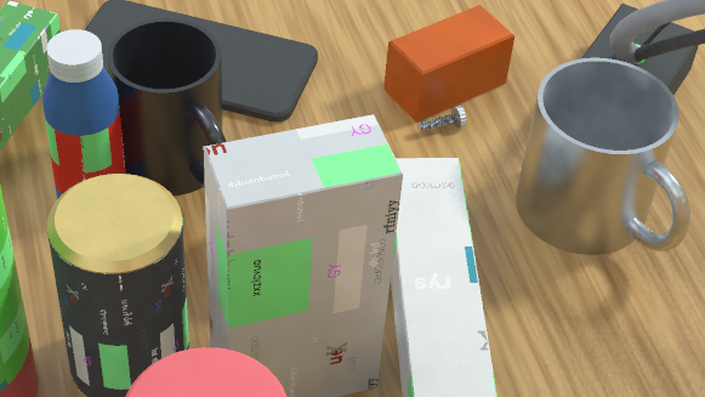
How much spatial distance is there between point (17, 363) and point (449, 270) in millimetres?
242

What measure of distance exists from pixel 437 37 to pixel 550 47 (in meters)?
0.108

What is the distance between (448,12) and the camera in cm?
97.8

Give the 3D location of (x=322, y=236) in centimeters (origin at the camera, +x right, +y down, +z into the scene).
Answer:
(-1.4, 1.8, 63.8)

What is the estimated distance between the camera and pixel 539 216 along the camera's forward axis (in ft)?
2.698

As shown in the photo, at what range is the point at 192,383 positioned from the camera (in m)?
0.560

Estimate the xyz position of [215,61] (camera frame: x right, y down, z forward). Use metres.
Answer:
(-0.081, -0.081, 0.797)

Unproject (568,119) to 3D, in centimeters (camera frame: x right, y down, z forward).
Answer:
(13.5, -4.9, 85.0)

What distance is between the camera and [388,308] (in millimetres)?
787

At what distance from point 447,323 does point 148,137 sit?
0.700ft

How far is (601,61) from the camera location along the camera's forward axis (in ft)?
2.681

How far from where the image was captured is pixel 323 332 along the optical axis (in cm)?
69.4

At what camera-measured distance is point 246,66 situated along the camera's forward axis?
0.914 metres

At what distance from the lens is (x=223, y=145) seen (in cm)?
63.0

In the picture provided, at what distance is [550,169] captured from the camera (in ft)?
2.601
